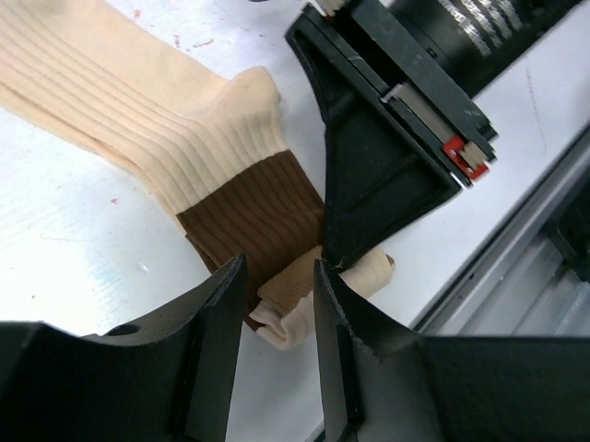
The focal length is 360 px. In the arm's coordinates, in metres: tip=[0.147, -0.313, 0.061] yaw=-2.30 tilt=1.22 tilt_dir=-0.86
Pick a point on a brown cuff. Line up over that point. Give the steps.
Brown cuff: pixel (265, 215)
Spot straight below the gripper: (254, 280)
Gap right in the picture: about 0.006 m
Gap up in the picture: about 0.037 m
Picture right, in the arm's axes = (cos(yaw), sin(yaw)) = (cos(-2.30), sin(-2.30)) = (-0.666, -0.746)
Picture up, in the arm's axes = (-sin(yaw), cos(yaw)) = (0.746, -0.666)
Move = gap right * picture right + gap up * picture up = 0.006 * (-0.666, -0.746) + 0.037 * (0.746, -0.666) = (0.024, -0.029) m
Goal = tip + move = (0.147, -0.313) + (0.024, -0.029) = (0.171, -0.342) m
Length of the move = sqrt(0.024^2 + (-0.029)^2) = 0.038 m
Lined up before moving (within 0.02 m)? 0.038 >= 0.02, so no
